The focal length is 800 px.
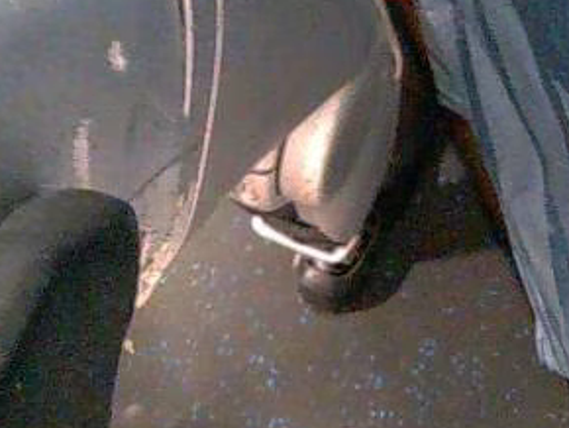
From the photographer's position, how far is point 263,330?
698 mm

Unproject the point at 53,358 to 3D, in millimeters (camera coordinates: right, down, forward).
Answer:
(-20, 13, 71)

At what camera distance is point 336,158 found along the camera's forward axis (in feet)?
1.242

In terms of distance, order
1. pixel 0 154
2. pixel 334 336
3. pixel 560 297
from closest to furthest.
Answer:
pixel 0 154 → pixel 560 297 → pixel 334 336

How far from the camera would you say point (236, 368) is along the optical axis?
703 millimetres

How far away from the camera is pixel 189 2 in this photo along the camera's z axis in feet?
0.525

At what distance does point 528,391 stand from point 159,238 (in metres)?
0.524

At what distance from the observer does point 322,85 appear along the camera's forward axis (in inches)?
10.93

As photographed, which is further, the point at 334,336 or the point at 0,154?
the point at 334,336

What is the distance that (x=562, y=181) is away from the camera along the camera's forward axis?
35.5 centimetres

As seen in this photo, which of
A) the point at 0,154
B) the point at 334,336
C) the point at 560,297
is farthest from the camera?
the point at 334,336

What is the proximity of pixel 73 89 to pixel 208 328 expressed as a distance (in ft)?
1.986

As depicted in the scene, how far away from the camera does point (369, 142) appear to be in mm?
419

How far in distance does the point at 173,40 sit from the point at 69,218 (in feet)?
0.254

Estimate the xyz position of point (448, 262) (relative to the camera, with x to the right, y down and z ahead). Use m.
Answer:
(0.138, 0.040, 0.657)

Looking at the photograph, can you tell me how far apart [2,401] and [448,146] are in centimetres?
61.7

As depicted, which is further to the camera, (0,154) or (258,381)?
(258,381)

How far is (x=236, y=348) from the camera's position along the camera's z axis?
0.704 meters

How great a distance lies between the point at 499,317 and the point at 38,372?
0.604 m

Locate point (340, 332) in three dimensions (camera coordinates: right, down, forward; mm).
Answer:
(48, 102, 678)

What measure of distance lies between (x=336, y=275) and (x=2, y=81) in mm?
575

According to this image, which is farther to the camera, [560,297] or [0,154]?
[560,297]

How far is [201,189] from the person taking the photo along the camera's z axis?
0.593ft
